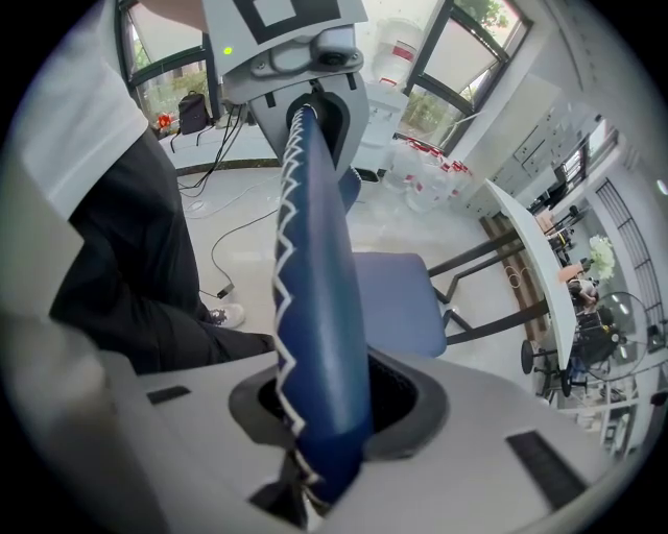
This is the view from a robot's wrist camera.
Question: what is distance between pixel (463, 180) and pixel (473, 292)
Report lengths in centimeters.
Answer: Approximately 120.2 cm.

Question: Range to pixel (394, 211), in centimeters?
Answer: Approximately 136.5 cm.

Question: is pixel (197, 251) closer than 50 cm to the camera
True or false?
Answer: False.

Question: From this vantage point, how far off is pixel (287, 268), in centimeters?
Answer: Approximately 7.4 cm.

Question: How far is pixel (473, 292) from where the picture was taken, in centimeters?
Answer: Approximately 116.6 cm.

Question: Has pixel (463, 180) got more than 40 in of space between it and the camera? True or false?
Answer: True.

